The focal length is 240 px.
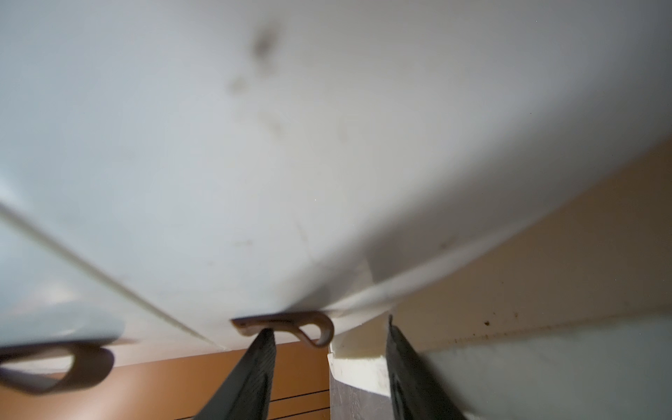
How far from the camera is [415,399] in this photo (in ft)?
0.210

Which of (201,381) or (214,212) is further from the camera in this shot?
(201,381)

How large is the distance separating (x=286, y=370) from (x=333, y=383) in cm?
12.5

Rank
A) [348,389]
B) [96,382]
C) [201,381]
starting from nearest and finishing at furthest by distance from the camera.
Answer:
1. [96,382]
2. [348,389]
3. [201,381]

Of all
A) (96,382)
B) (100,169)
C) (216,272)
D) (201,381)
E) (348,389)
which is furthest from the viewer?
(201,381)

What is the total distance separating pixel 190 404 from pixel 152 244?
642 millimetres

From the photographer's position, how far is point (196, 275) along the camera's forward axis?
51mm

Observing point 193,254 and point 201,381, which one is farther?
point 201,381

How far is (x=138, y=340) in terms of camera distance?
3.42 inches

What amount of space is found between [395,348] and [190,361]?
579 mm

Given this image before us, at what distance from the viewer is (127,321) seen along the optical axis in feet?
0.219

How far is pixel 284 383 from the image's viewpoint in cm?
53.8

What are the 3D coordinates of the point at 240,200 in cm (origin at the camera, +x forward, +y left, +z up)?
(3.7, 1.4, 0.1)

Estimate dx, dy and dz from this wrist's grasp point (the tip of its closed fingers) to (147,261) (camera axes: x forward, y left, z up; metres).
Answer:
(-0.052, 0.034, 0.041)

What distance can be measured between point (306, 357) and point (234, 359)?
0.160 meters

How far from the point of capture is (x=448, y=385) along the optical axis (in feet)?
0.262

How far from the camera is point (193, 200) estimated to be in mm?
35

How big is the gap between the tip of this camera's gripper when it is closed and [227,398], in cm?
4.3

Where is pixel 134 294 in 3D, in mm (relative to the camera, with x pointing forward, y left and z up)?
(53, 44, -19)

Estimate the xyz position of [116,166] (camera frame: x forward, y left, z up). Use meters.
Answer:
(0.029, 0.026, 0.005)

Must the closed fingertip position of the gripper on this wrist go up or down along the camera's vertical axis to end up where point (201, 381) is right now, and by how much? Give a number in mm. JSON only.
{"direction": "down", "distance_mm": 298}

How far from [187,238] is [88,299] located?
0.110 ft

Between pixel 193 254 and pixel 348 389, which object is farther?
pixel 348 389

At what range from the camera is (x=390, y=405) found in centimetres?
25.3

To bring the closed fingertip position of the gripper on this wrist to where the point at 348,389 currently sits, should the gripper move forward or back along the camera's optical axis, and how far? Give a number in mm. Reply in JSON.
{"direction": "forward", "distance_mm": 295}

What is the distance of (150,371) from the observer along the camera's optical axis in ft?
1.555

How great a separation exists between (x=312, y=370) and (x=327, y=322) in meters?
0.559
